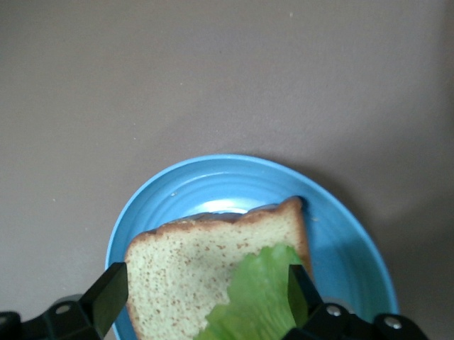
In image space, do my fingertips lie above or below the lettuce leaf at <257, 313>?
Above.
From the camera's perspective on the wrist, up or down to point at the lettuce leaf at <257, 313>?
Down.
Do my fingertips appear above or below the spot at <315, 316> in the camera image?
Above.
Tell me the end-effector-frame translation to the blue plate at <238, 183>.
0.018 meters right, 0.048 meters up, 0.027 meters forward.
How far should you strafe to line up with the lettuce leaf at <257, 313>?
0.027 meters right.
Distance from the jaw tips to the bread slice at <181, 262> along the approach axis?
About 0.027 meters.
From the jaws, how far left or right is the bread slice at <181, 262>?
0.022 meters left.
